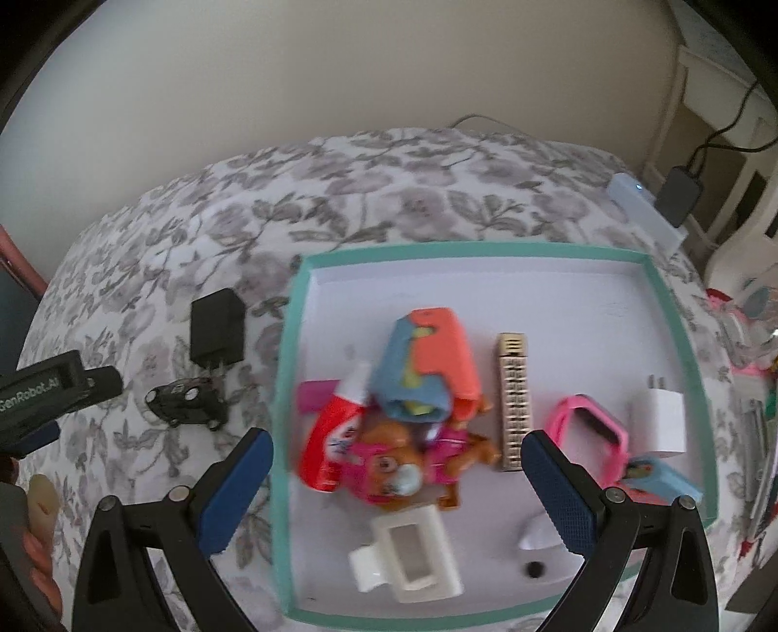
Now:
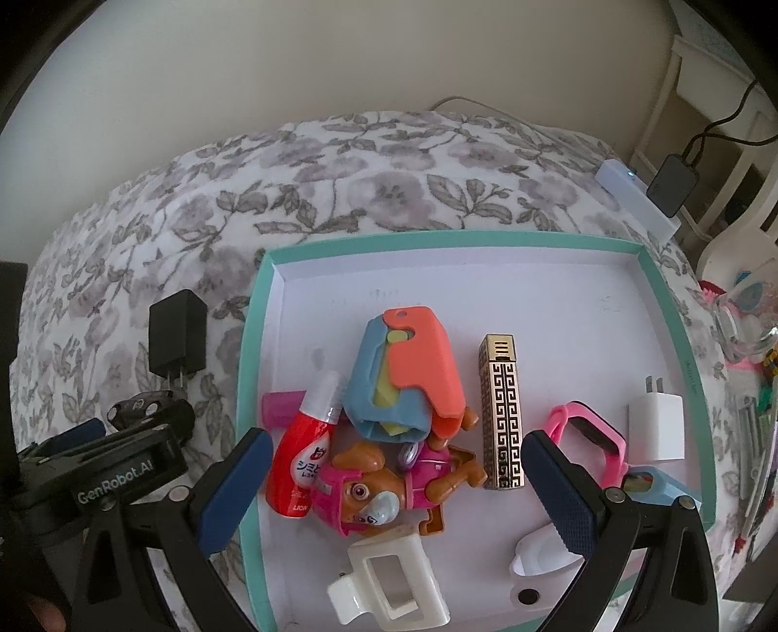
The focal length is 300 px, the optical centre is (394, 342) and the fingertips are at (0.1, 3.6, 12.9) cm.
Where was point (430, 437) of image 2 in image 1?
[449, 418]
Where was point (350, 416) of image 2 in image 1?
[379, 400]
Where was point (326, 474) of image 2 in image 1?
[357, 448]
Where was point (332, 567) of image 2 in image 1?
[355, 538]
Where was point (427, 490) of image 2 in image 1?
[446, 465]
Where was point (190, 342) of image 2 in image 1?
[230, 336]
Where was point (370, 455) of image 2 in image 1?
[396, 433]
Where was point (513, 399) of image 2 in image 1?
[523, 389]
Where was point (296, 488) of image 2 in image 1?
[328, 463]
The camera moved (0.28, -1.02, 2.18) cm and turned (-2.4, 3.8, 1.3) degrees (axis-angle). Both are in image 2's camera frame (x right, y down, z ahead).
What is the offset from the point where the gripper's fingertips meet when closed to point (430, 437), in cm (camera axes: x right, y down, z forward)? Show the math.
Same point in image 1: (449, 418)
Lens distortion: small
Corrected for the turn = (449, 418) rotated by (2.4, -3.8, -1.3) degrees = (430, 403)
Shift in y = 403 − 437 = -34 px
Pixels from centre = 403 − 342 = 61 px
Depth = (focal length × move down − pixels from centre × move ahead) ÷ shift = (300 × (-1.02) − 61 × 2.18) ÷ (-34) = (-306 − 132.98) ÷ (-34) = -438.98 ÷ (-34) = 12.9 cm
Right of the camera = (x − centre x) × depth ÷ focal length = (430 − 394) × 12.9 ÷ 300 = 1.5 cm
Down from the camera = (y − centre y) × depth ÷ focal length = (437 − 342) × 12.9 ÷ 300 = 4.1 cm
From the fingertips = (right, down, depth) − fingertips = (1.5, 4.1, 12.9) − (0.1, 3.6, 12.9) = (1.4, 0.5, 0.0) cm
If I closed now, would that point be between the fingertips? yes
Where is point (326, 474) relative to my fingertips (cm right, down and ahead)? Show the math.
Same point in image 1: (357, 448)
Lens distortion: too large to triangulate
Estimated depth ≈ 11.6 cm
Right of the camera ≈ -2.9 cm
Down from the camera ≈ 5.6 cm
From the fingertips = (right, down, depth) − fingertips = (-2.9, 5.6, 11.6) − (0.1, 3.6, 12.9) = (-3.0, 2.0, -1.3) cm
If I closed now, would that point be between the fingertips? maybe
